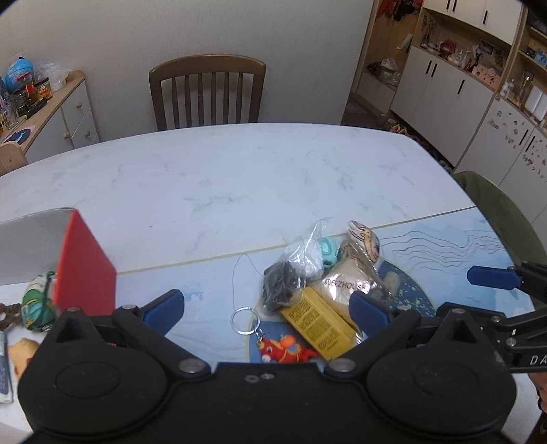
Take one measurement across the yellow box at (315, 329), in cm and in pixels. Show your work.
Real size ≈ 4.0 cm
Edge pixels: (305, 340), (335, 310)
Apparent size = √((335 − 305)² + (340 − 310)²) = 42 px
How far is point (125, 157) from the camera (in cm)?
38.7
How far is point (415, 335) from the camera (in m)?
0.08
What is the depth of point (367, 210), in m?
0.37
